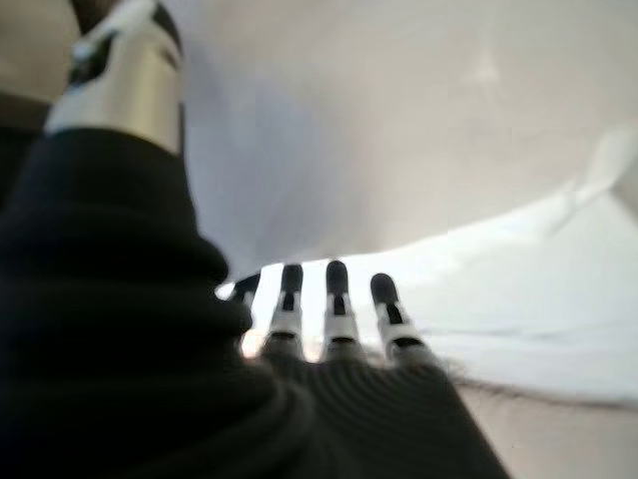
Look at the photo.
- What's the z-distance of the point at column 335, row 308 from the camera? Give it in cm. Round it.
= 12
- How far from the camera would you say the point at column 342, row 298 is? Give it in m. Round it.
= 0.13
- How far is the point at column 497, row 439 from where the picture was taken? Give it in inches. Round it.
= 28
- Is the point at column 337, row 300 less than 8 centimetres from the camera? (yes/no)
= no
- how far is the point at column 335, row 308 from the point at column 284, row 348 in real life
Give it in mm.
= 31
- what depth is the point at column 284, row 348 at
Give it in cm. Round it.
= 10
